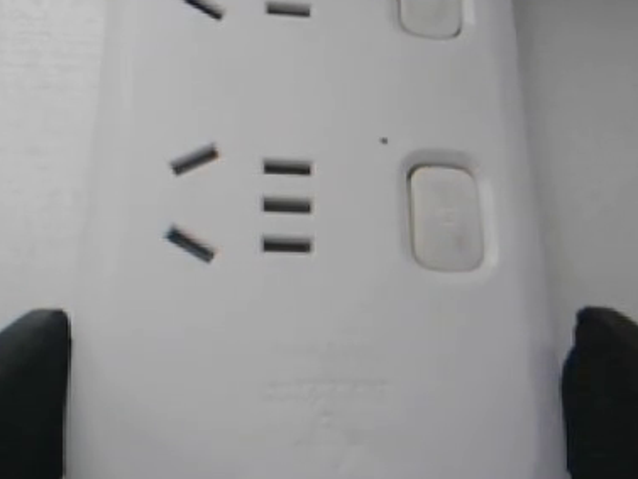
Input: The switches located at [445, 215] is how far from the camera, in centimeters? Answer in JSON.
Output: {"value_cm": 12.2}
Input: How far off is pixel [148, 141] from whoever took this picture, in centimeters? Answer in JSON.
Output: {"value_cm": 11.9}
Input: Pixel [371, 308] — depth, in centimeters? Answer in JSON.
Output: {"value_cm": 11.6}
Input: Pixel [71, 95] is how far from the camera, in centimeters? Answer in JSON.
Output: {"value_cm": 15.8}
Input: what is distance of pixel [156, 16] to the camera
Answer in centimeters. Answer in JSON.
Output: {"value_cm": 12.6}
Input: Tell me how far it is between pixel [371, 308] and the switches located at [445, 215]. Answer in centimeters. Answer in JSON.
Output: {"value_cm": 1.8}
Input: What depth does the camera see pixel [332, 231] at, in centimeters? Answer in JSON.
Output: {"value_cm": 11.8}
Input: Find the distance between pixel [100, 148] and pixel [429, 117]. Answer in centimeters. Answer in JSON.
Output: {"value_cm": 4.9}
